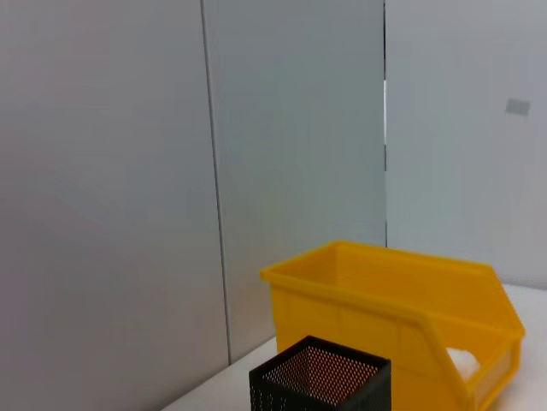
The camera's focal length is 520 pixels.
Tell me the distance from the viewpoint to the point at <455, 200>. Report lengths in inches. Answer: 33.0 in, roughly.
Tell me the distance from the viewpoint to the pen holder at pixel <320, 377>. Report lengths in inches. Answer: 16.0 in, roughly.
Tell me the distance from the viewpoint to the point at <341, 320>. Report lengths in inches. Answer: 19.1 in, roughly.
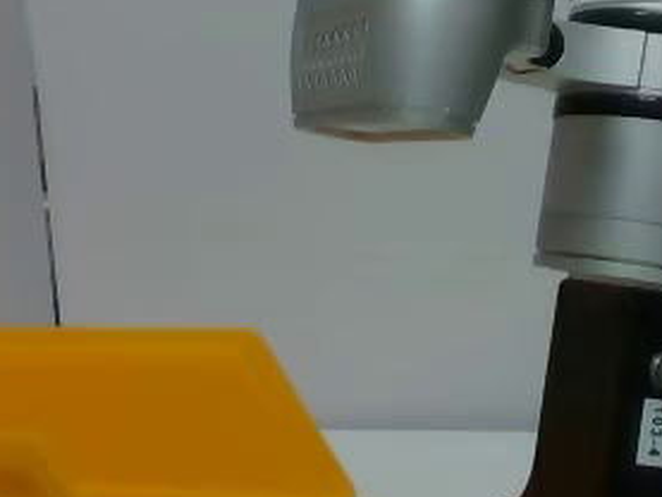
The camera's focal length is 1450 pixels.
Tell me the distance from the viewpoint to the point at <517, 175>. Report lengths in inches. Answer: 32.1 in, roughly.
Tell me the distance from the viewpoint to the point at <20, 455>. Report lengths in inches. Answer: 16.2 in, roughly.
Tell me the distance from the viewpoint to the point at <113, 118>. Report lengths in inches. Answer: 34.5 in, roughly.
